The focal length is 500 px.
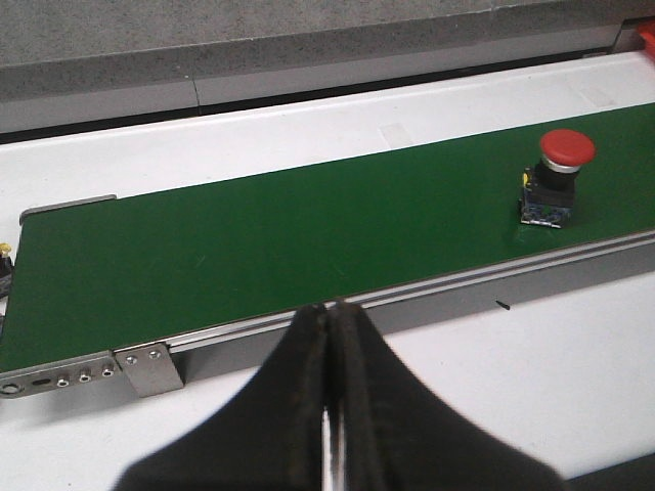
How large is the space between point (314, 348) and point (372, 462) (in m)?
0.031

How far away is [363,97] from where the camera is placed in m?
0.650

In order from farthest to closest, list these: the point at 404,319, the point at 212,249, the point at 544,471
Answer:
the point at 404,319, the point at 212,249, the point at 544,471

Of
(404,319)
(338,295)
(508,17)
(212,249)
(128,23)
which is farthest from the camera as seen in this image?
(508,17)

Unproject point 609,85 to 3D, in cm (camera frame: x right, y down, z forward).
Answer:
(37.0, -18.1, 66.6)

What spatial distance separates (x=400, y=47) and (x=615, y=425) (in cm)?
46.2

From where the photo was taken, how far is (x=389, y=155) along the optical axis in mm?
471

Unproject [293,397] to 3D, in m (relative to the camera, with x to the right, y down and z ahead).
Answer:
(-0.005, 0.027, 0.077)

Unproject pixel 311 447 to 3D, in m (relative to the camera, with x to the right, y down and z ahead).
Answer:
(-0.002, 0.031, 0.070)

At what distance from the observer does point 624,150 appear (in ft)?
1.528

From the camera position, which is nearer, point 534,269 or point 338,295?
point 338,295

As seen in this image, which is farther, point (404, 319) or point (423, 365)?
point (404, 319)

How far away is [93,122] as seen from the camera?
0.607m

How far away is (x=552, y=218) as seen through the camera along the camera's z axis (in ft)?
1.336

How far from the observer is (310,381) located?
0.083 m

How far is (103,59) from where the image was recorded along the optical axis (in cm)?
54.5

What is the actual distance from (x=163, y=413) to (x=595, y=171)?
16.23 inches

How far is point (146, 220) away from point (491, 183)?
0.977ft

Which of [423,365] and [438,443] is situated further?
[423,365]

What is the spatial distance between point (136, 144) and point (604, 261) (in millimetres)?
509

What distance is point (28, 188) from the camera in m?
0.540

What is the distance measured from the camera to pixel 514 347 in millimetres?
413

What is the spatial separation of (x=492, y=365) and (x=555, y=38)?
1.596 ft
